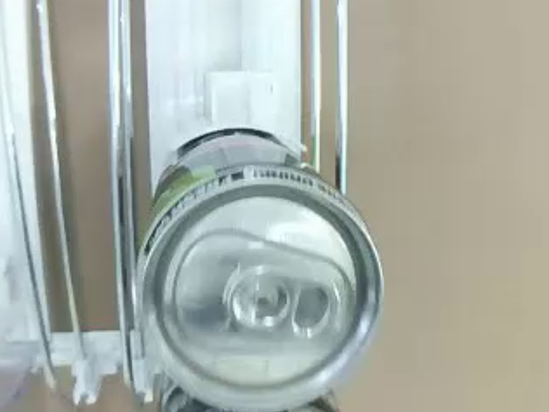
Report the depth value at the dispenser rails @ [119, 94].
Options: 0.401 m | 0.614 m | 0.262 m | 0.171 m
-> 0.262 m
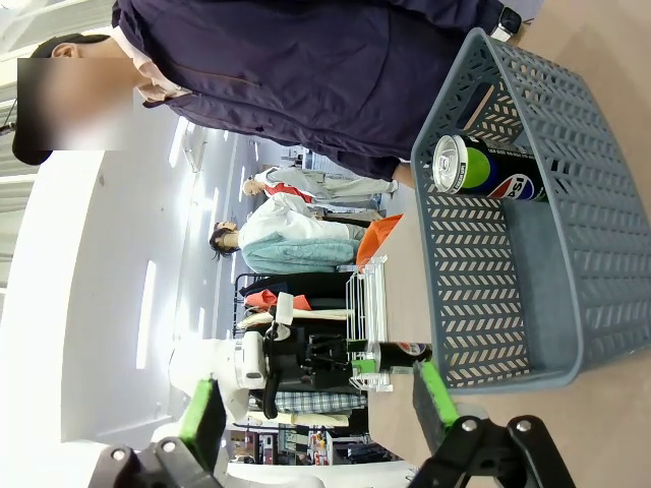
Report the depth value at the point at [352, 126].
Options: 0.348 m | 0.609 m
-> 0.609 m
